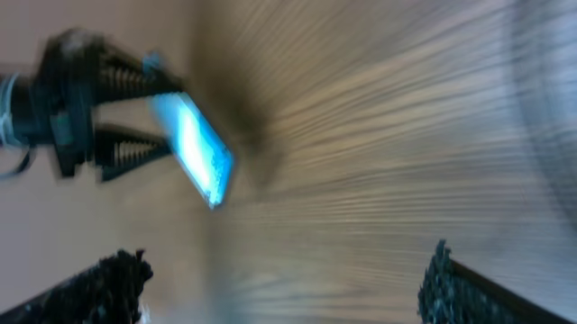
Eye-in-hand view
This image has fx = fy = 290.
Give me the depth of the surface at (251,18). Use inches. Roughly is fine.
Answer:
11
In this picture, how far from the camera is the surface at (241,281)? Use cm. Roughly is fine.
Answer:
38
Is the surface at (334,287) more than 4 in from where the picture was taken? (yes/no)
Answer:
yes
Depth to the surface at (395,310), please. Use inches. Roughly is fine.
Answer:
8
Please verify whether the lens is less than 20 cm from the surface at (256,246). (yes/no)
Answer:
no
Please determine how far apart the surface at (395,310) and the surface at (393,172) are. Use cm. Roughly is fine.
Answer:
10
